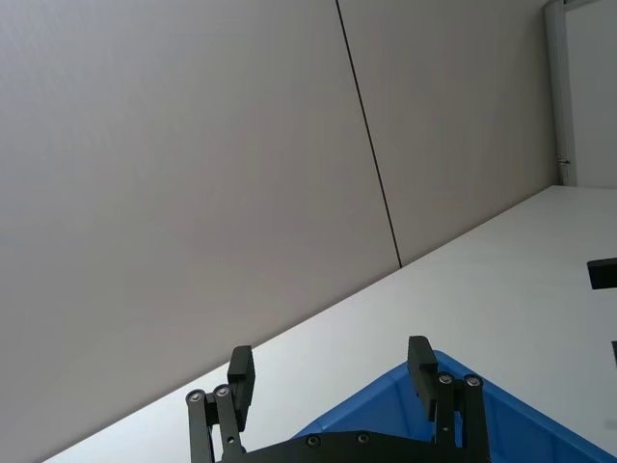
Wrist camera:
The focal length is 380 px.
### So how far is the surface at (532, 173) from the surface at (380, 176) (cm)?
38.3

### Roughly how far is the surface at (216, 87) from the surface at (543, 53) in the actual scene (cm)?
64.4

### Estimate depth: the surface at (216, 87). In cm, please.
48.4

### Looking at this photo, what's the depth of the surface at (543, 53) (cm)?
73.2

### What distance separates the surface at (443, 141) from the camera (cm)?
66.4

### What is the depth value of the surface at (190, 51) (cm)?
46.5

